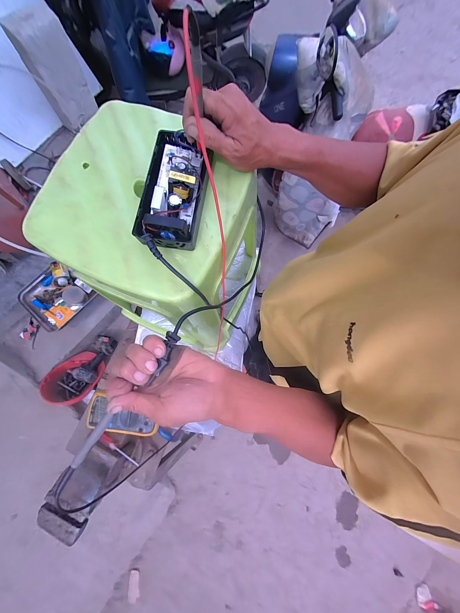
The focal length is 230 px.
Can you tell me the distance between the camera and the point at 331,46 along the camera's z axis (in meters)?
0.610

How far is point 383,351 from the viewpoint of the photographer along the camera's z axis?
0.702 feet

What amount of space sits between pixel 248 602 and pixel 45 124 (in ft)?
8.360

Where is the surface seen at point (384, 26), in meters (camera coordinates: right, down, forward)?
(0.596, -1.090, 0.888)

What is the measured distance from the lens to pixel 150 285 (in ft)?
0.995

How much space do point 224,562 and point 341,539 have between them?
62.7cm

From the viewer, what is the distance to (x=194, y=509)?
123.2 cm

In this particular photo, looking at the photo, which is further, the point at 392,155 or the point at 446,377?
the point at 392,155

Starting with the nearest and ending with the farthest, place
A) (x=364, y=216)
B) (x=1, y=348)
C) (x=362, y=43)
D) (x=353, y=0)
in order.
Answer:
(x=364, y=216), (x=353, y=0), (x=362, y=43), (x=1, y=348)

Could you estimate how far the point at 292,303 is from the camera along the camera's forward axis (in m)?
0.404

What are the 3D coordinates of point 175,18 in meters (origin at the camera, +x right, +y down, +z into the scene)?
(-0.284, -1.483, 1.150)

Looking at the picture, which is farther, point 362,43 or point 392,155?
point 362,43

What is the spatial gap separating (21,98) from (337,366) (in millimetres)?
1580

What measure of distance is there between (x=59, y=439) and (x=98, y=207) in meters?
1.211

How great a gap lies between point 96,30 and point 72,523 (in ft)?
6.580

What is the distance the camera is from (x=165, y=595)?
1.118 metres

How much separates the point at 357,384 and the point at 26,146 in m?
1.609

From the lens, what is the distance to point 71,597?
106.1 cm

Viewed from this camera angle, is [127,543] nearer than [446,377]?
No

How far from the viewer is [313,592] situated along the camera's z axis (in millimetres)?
1148

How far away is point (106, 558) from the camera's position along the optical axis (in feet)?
3.633

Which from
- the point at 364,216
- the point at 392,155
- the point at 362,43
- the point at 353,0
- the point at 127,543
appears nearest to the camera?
the point at 364,216

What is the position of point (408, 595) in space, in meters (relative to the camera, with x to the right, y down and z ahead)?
(0.879, 1.433, 1.148)
